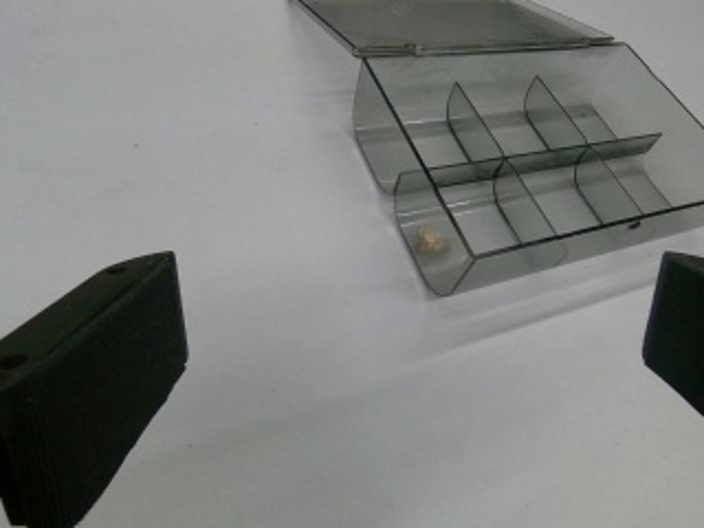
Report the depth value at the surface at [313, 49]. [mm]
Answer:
Approx. 306 millimetres
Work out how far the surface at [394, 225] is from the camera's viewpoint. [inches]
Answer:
Approx. 9.5 inches
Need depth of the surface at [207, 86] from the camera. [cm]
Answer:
Approx. 27.2 centimetres
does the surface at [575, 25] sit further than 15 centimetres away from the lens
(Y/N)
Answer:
Y
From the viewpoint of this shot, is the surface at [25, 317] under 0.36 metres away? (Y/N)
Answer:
Y
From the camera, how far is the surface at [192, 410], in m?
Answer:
Approx. 0.181 metres
